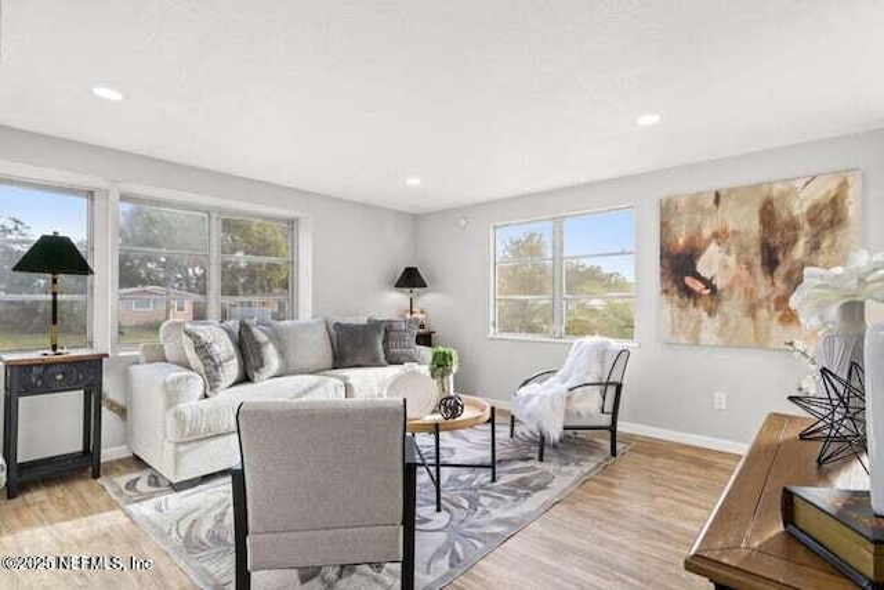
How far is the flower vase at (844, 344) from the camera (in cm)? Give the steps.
Edge pixels: (850, 301), (843, 378)
True span ≈ 17.3 cm
Apparent span = √((850 - 843)² + (378 - 301)²) = 77 px
Focal length ≈ 460 px
Depth = focal length · true span / apparent span = 460 · 17.3 / 77 = 103.4 cm
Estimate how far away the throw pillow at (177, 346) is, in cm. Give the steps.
Edge pixels: (171, 320), (176, 364)
True span ≈ 33.4 cm
Apparent span = √((176 - 171)² + (364 - 320)²) = 44 px
Depth = focal length · true span / apparent span = 460 · 33.4 / 44 = 349.2 cm
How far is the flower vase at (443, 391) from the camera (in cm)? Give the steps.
Edge pixels: (436, 378), (440, 405)
True span ≈ 18.1 cm
Apparent span = √((440 - 436)² + (405 - 378)²) = 27 px
Depth = focal length · true span / apparent span = 460 · 18.1 / 27 = 308.4 cm
